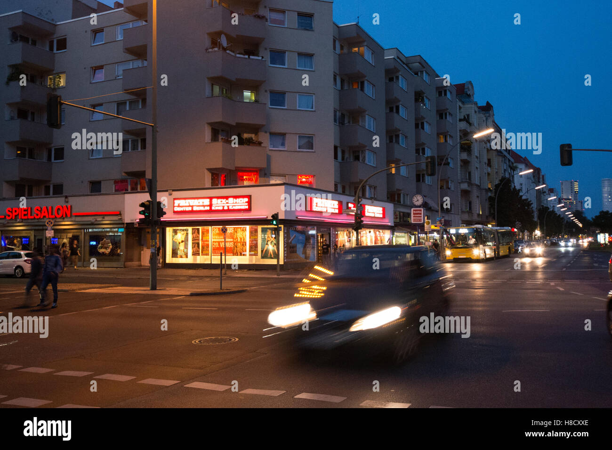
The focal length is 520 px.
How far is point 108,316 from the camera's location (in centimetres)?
1321

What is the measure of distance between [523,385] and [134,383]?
4.65m

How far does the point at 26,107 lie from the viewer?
4091cm

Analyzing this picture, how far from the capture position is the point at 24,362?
792 cm

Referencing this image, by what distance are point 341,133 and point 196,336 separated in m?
32.1

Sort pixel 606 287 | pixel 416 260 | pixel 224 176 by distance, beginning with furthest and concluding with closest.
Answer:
pixel 224 176
pixel 606 287
pixel 416 260

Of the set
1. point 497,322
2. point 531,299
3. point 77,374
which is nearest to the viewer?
point 77,374

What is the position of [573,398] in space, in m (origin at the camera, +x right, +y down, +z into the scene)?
(2.78, 1.80, 5.37)

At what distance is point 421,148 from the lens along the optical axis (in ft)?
185

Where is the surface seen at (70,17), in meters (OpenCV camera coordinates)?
(-20.05, -17.64, 44.06)

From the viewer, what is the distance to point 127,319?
1241cm

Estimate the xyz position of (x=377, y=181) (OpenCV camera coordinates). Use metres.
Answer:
(6.19, -3.76, 44.66)

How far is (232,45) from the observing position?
35.8 metres

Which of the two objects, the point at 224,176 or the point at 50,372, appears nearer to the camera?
the point at 50,372

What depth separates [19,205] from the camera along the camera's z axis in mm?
38969

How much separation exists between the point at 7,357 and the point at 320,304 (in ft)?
17.1

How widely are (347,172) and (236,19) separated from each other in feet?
45.0

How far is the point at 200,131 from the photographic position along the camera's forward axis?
3412 centimetres

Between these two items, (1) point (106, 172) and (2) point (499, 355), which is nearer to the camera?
(2) point (499, 355)

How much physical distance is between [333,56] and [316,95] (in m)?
3.59

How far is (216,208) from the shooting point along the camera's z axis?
33.1m

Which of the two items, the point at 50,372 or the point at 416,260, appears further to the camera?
the point at 416,260

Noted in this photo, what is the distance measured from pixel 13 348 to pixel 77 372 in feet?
9.23
